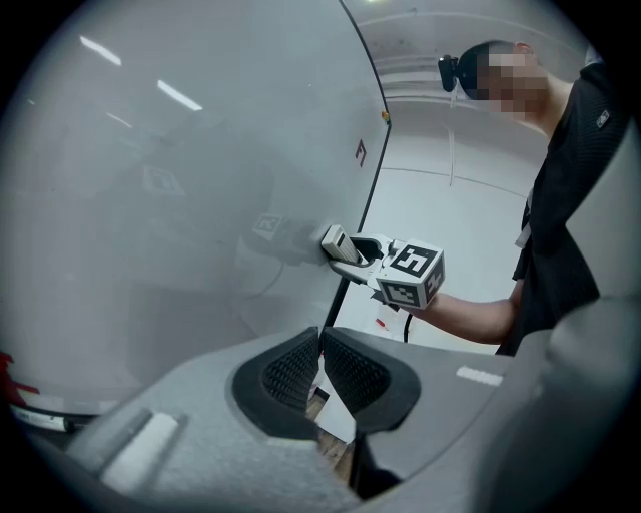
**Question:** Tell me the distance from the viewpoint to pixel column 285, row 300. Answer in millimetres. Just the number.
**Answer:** 256

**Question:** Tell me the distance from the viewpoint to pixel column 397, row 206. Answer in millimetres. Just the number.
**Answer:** 1204

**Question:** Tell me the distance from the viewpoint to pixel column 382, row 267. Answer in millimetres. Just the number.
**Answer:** 236

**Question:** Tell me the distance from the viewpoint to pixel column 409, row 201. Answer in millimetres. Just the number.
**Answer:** 1158

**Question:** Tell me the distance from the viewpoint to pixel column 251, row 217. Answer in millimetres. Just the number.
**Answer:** 170

